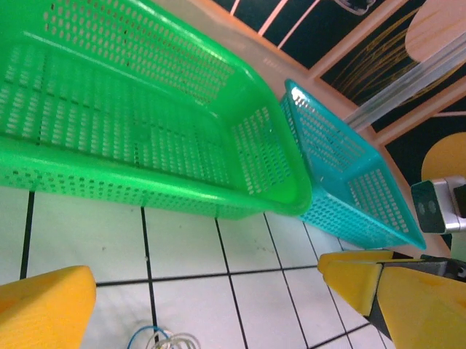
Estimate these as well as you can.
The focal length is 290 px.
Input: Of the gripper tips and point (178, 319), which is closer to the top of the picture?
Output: the gripper tips
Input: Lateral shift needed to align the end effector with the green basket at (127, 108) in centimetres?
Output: left: 13.4
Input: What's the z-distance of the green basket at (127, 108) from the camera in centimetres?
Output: 36.0
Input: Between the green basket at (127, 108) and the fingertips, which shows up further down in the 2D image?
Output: the fingertips
